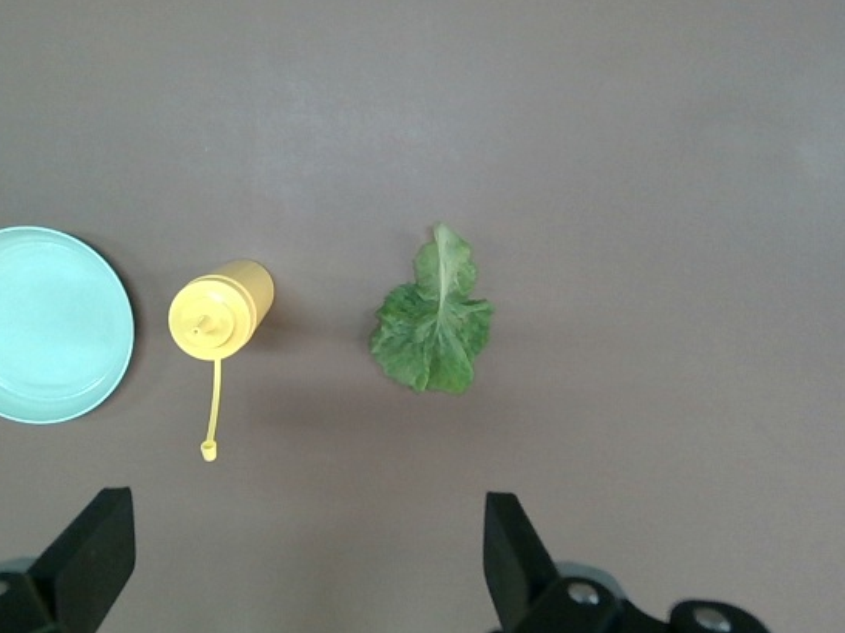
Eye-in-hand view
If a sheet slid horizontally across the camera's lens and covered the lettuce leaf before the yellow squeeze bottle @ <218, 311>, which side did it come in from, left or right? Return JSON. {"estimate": "right"}
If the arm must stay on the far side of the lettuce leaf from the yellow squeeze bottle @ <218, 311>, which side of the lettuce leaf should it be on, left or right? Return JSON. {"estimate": "right"}
